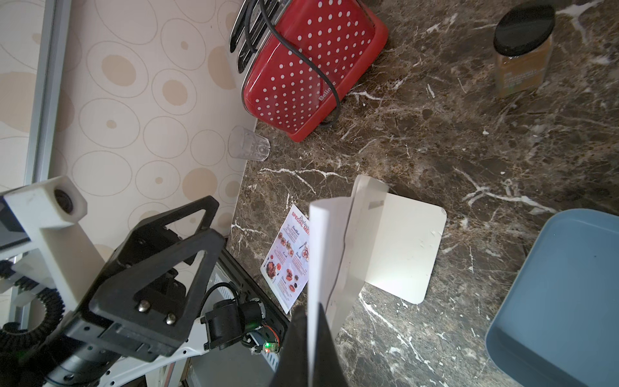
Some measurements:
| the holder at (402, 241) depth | 0.349 m. |
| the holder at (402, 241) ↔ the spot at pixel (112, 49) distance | 0.687 m. |
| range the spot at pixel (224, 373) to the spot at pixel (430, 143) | 0.808 m. |
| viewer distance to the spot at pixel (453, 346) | 0.306 m. |
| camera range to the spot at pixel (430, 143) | 0.349 m. |
